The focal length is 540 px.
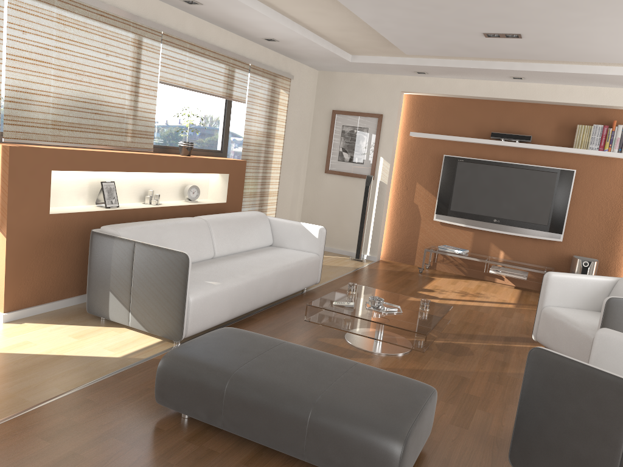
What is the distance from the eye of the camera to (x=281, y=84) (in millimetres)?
6705

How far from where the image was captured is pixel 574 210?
660cm

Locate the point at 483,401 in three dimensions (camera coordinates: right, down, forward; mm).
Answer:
(1079, 1052, 3374)

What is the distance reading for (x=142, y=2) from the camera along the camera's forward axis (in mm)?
4454

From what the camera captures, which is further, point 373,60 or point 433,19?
point 373,60

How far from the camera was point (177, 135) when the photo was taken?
5510 millimetres

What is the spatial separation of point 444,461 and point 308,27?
4.18 meters

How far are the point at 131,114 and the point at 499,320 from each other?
390 centimetres

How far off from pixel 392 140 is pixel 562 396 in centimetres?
523

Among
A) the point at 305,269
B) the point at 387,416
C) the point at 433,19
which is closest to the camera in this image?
the point at 387,416

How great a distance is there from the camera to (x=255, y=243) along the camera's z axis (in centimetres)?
537

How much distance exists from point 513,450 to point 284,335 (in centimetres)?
196

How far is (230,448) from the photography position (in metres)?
2.52

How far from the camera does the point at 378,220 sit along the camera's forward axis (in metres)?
7.41

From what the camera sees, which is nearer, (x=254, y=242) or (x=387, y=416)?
(x=387, y=416)

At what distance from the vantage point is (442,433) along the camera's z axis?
2.91 m

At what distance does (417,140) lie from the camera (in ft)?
24.1

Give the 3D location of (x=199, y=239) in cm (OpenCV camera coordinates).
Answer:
(-95, 5, 457)

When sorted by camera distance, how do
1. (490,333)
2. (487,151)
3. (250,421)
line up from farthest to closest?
(487,151) > (490,333) > (250,421)

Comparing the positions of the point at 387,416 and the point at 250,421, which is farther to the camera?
the point at 250,421

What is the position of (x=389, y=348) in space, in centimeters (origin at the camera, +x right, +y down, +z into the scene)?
(59, 87, 408)

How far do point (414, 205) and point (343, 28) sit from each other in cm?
298

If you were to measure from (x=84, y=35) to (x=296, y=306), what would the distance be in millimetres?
2777
